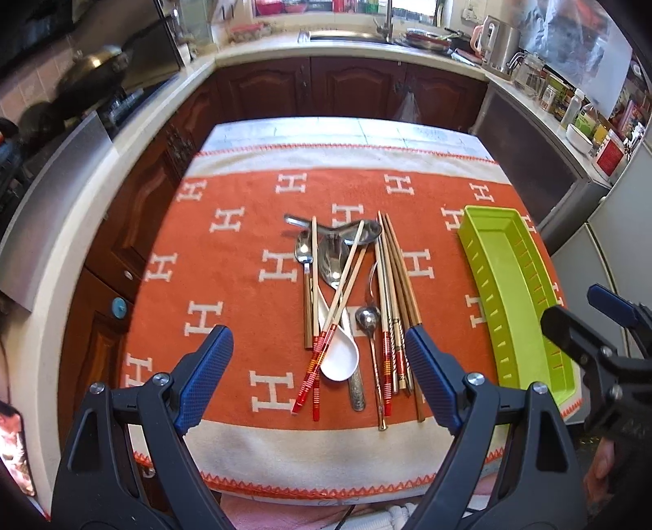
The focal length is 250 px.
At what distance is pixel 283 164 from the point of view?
41.5cm

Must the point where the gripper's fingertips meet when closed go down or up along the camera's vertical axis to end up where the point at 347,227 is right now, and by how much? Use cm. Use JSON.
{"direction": "up", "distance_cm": 7.4}

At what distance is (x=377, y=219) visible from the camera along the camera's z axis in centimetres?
34.9

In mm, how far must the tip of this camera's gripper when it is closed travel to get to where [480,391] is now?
88

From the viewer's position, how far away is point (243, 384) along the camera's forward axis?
23.3 cm

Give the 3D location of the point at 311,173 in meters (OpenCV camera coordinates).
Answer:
(-0.012, -0.138, 0.401)

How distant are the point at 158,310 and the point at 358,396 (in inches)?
10.40

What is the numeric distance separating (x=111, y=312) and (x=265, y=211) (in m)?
0.329

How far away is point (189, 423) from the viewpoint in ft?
0.208

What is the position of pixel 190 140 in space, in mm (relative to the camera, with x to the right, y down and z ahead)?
(-376, -338, 606)

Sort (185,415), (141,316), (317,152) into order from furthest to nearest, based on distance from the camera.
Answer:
(317,152), (141,316), (185,415)

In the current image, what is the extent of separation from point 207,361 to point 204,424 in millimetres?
198

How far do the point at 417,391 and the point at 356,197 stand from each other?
0.920 feet

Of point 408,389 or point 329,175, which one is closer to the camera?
point 408,389

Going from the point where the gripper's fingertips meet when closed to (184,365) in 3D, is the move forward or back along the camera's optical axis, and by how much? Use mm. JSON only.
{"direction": "back", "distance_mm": 50}

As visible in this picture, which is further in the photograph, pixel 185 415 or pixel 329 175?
pixel 329 175

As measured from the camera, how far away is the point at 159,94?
0.470m

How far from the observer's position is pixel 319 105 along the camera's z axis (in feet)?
2.843

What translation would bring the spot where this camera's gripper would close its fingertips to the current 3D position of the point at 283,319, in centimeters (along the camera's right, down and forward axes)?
(-3.9, 3.6, 14.3)

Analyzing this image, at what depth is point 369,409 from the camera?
0.220 m

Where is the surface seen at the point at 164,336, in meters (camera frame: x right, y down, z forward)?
(-0.191, 0.099, 0.256)

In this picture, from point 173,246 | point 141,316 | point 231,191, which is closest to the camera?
point 141,316

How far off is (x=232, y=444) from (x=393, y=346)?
0.662 ft

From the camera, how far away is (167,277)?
0.979 feet

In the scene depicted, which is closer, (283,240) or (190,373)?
(190,373)

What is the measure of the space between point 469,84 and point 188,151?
1.101m

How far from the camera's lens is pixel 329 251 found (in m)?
0.295
